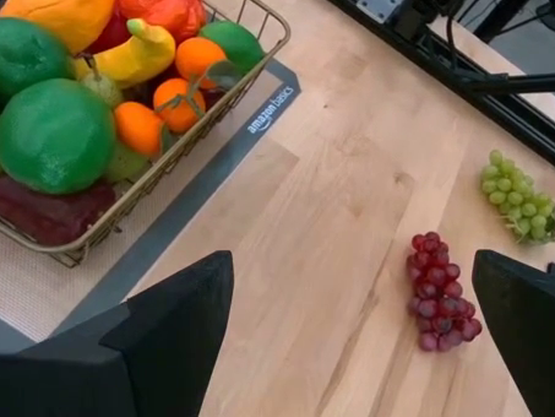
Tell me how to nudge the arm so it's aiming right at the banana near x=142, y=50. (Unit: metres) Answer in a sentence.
Shift 0.151 m left and 0.060 m up.
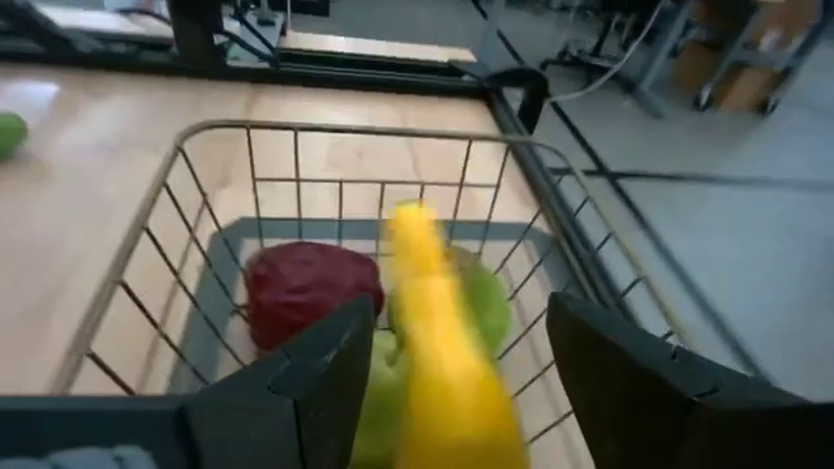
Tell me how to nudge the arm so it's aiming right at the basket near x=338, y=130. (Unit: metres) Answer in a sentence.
Shift 0.056 m left and 0.028 m up.
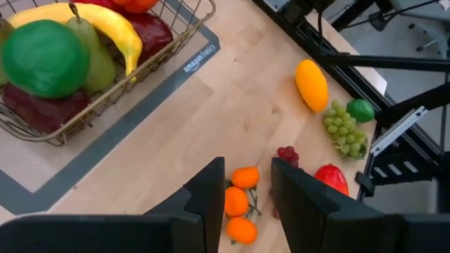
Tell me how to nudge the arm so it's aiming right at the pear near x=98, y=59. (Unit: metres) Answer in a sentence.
Shift 0.173 m left and 0.040 m up.
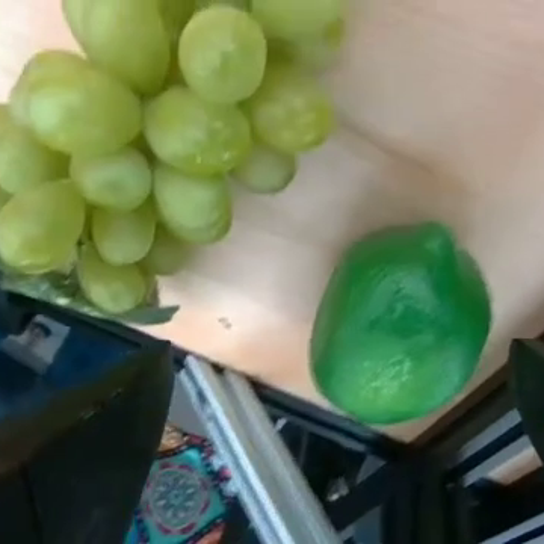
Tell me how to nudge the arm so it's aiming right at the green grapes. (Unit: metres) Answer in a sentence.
Shift 0.045 m left and 0.048 m up.
